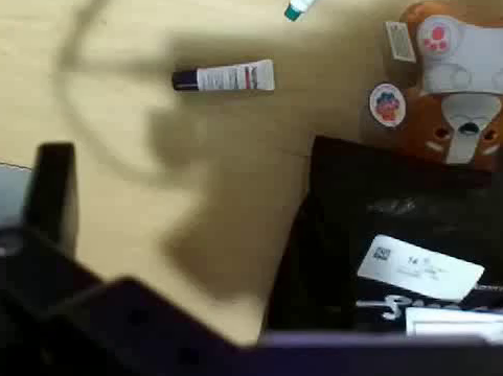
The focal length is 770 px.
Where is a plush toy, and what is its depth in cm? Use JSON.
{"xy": [481, 56], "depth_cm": 54.6}
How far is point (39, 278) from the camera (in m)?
0.108
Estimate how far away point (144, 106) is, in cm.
67.2
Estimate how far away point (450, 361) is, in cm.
9.4
